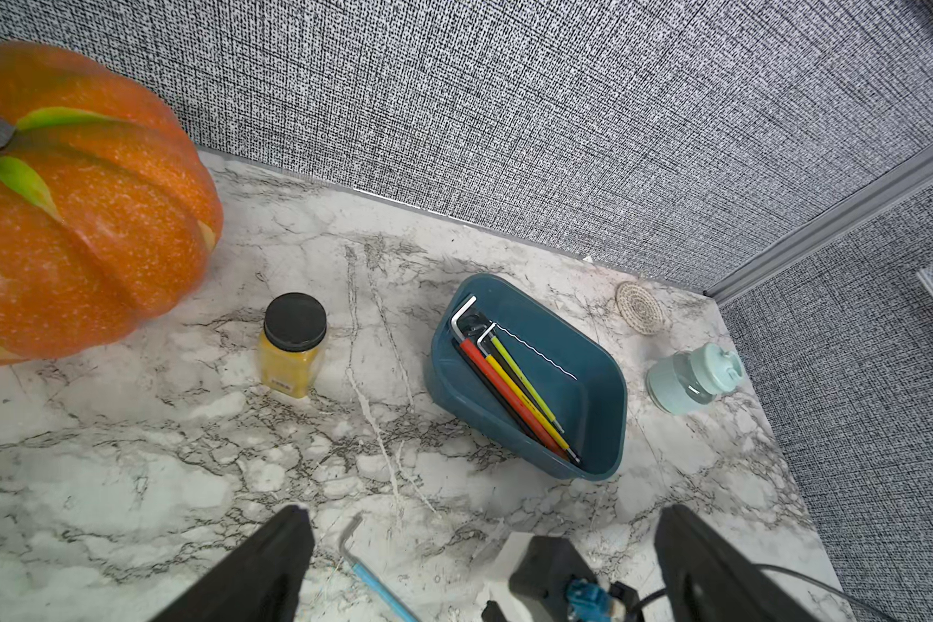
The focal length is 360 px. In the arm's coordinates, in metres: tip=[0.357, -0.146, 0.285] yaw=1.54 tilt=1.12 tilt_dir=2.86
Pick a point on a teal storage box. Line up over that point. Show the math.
Teal storage box: at (579, 384)
Where the gripper would land: (328, 557)
Offset right in the image ≈ 0.287 m
Offset up in the image ≈ 0.192 m
Image right, in the arm's axes = (cos(yaw), sin(yaw)) = (cos(1.54), sin(1.54)) = (0.031, 1.000)
Image up, in the arm's axes = (-sin(yaw), cos(yaw)) = (-1.000, 0.031)
Move = offset right × image right + offset up × image up = 0.287 × (0.031, 1.000) + 0.192 × (-1.000, 0.031) = (-0.183, 0.293) m
Goal = tip + move = (0.357, -0.146) + (-0.183, 0.293) = (0.174, 0.147) m
Distance to move = √((-0.183)² + 0.293²) = 0.345 m
Lined up before the move (within 0.02 m)? 0.345 ≥ 0.02, so no
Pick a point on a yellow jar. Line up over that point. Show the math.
Yellow jar: at (294, 332)
Where the gripper would land: (328, 557)
Offset right in the image ≈ -0.066 m
Offset up in the image ≈ 0.128 m
Image right, in the arm's axes = (cos(yaw), sin(yaw)) = (cos(1.54), sin(1.54)) = (0.031, 1.000)
Image up, in the arm's axes = (-sin(yaw), cos(yaw)) = (-1.000, 0.031)
Move = offset right × image right + offset up × image up = -0.066 × (0.031, 1.000) + 0.128 × (-1.000, 0.031) = (-0.130, -0.062) m
Goal = tip + move = (0.357, -0.146) + (-0.130, -0.062) = (0.227, -0.208) m
Distance to move = √((-0.130)² + (-0.062)²) = 0.144 m
Lined up before the move (within 0.02 m)? 0.144 ≥ 0.02, so no
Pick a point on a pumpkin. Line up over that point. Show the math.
Pumpkin: at (84, 217)
Where the gripper would land: (328, 557)
Offset right in the image ≈ -0.195 m
Offset up in the image ≈ 0.160 m
Image right, in the arm's axes = (cos(yaw), sin(yaw)) = (cos(1.54), sin(1.54)) = (0.031, 1.000)
Image up, in the arm's axes = (-sin(yaw), cos(yaw)) = (-1.000, 0.031)
Move = offset right × image right + offset up × image up = -0.195 × (0.031, 1.000) + 0.160 × (-1.000, 0.031) = (-0.166, -0.190) m
Goal = tip + move = (0.357, -0.146) + (-0.166, -0.190) = (0.191, -0.336) m
Distance to move = √((-0.166)² + (-0.190)²) = 0.252 m
Lined up before the move (within 0.02 m)? 0.252 ≥ 0.02, so no
